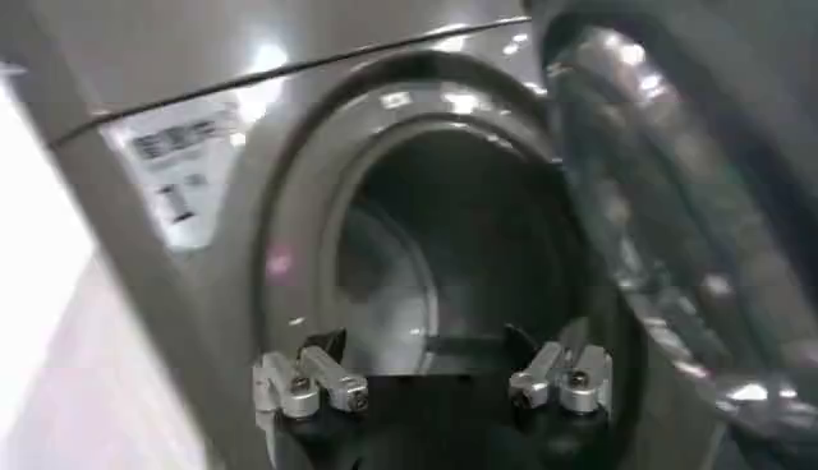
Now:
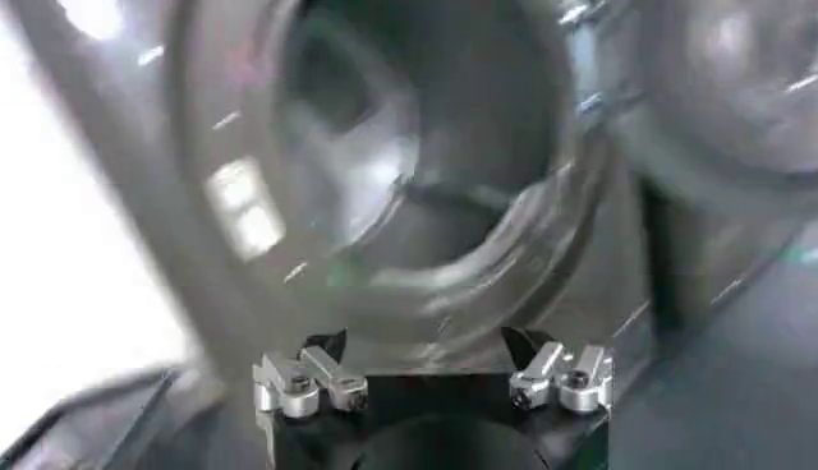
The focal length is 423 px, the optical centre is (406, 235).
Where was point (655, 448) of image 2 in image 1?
out of view
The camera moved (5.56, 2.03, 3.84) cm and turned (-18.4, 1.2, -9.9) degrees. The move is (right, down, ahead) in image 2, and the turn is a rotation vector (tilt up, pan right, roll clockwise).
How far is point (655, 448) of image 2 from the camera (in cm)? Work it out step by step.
In image 1: out of view, so can't triangulate
Estimated depth ≈ 61.9 cm
